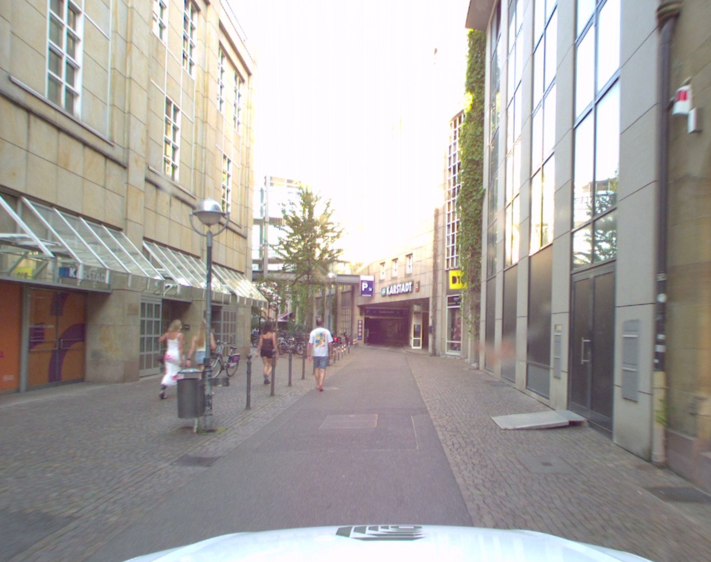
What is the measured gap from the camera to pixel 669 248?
5.78m

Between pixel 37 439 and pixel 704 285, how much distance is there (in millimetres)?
8248

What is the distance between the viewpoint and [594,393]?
7.40m

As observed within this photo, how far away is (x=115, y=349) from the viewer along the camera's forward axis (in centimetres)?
1353

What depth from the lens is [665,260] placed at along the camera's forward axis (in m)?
5.75

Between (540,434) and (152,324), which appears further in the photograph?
(152,324)

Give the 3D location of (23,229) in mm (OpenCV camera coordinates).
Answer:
(-6326, -924, 10414)

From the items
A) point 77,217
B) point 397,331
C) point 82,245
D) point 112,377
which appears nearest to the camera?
point 82,245

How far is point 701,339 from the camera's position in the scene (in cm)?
516

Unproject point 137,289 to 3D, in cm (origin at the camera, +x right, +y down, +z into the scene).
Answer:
(-575, 28, 1416)

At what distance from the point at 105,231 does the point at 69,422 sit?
18.8ft

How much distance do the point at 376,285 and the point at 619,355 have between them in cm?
3212

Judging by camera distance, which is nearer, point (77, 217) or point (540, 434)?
point (540, 434)

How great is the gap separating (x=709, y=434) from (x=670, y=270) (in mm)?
1773

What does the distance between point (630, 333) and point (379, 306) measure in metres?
36.9

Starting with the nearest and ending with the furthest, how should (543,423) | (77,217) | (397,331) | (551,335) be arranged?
(543,423), (551,335), (77,217), (397,331)

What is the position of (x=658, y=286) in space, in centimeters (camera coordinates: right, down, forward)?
(334, 8, 570)

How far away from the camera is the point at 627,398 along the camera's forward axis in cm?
631

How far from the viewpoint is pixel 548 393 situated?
31.5 feet

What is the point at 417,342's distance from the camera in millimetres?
38240

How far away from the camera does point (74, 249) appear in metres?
10.9

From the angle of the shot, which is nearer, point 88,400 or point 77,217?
point 88,400

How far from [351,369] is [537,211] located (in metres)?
10.4
